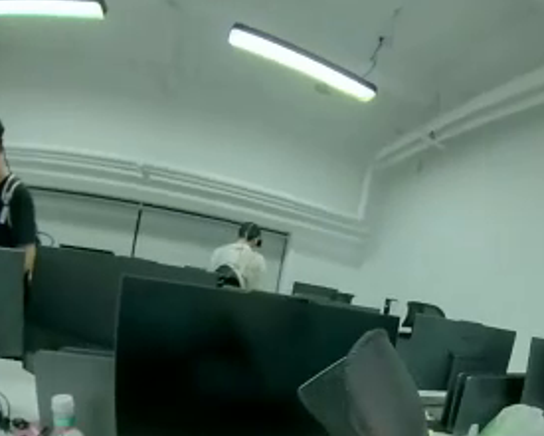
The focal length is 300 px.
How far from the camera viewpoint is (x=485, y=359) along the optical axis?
0.94 meters

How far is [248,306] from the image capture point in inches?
20.68

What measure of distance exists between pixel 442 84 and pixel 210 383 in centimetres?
325.0

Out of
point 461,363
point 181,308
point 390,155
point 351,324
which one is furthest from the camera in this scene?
point 390,155

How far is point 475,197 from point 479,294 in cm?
92.3

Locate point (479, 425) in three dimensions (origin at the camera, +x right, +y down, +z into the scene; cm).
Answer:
(72.5, 73.4, 71.9)

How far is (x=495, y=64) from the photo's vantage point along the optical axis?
219.1 cm

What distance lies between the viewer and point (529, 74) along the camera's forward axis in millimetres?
1579

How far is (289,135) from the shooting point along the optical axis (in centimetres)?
381.2

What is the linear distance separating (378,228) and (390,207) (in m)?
0.33

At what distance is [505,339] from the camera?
96.0cm

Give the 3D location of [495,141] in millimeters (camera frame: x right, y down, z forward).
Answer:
(1877, -838, 2279)

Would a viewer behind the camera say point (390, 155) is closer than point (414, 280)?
No

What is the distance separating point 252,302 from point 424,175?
321.5 centimetres

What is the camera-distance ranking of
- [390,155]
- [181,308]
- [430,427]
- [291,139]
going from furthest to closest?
[291,139] > [390,155] > [430,427] > [181,308]

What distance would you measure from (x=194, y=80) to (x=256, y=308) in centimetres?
376.3

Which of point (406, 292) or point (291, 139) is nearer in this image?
point (406, 292)

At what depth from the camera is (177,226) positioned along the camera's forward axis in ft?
12.62

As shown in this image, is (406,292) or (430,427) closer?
(430,427)

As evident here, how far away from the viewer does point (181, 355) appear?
483mm

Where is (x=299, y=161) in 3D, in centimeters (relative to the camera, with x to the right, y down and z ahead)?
(31.1, -67.4, 378.6)

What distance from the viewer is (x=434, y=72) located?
2632 millimetres

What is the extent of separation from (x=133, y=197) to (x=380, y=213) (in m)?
3.00
